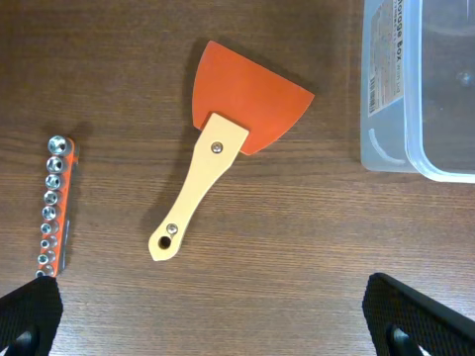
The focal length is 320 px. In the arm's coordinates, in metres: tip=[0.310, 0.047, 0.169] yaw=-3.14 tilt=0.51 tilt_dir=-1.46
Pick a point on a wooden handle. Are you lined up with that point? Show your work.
Wooden handle: pixel (224, 136)
Where the gripper would land: (225, 230)
Offset right in the image ≈ -0.001 m
Offset up in the image ≈ 0.077 m
Image right, in the arm's axes = (cos(yaw), sin(yaw)) = (cos(-3.14), sin(-3.14)) = (-1.000, -0.002)
Image up, in the arm's axes = (-sin(yaw), cos(yaw)) = (0.002, -1.000)
Move = offset right × image right + offset up × image up = -0.001 × (-1.000, -0.002) + 0.077 × (0.002, -1.000) = (0.001, -0.077) m
Goal = tip + move = (0.310, 0.047) + (0.001, -0.077) = (0.311, -0.030) m
Length of the move = √(0.001² + (-0.077)²) = 0.077 m
Lined up (within 0.02 m)? 0.077 ≥ 0.02, so no
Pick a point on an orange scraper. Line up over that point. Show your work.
Orange scraper: pixel (249, 104)
Where the gripper would land: (225, 230)
Offset right in the image ≈ 0.019 m
Offset up in the image ≈ 0.104 m
Image right, in the arm's axes = (cos(yaw), sin(yaw)) = (cos(-3.14), sin(-3.14)) = (-1.000, -0.002)
Image up, in the arm's axes = (-sin(yaw), cos(yaw)) = (0.002, -1.000)
Move = offset right × image right + offset up × image up = 0.019 × (-1.000, -0.002) + 0.104 × (0.002, -1.000) = (-0.019, -0.104) m
Goal = tip + move = (0.310, 0.047) + (-0.019, -0.104) = (0.291, -0.057) m
Length of the move = √((-0.019)² + (-0.104)²) = 0.106 m
Already lined up (within 0.02 m)? 0.106 ≥ 0.02, so no
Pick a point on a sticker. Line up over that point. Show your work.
Sticker: pixel (384, 74)
Where the gripper would land: (225, 230)
Offset right in the image ≈ 0.108 m
Offset up in the image ≈ 0.112 m
Image right, in the arm's axes = (cos(yaw), sin(yaw)) = (cos(-3.14), sin(-3.14)) = (-1.000, -0.002)
Image up, in the arm's axes = (-sin(yaw), cos(yaw)) = (0.002, -1.000)
Move = offset right × image right + offset up × image up = 0.108 × (-1.000, -0.002) + 0.112 × (0.002, -1.000) = (-0.108, -0.112) m
Goal = tip + move = (0.310, 0.047) + (-0.108, -0.112) = (0.202, -0.065) m
Length of the move = √((-0.108)² + (-0.112)²) = 0.156 m
Already lined up (within 0.02 m)? 0.156 ≥ 0.02, so no
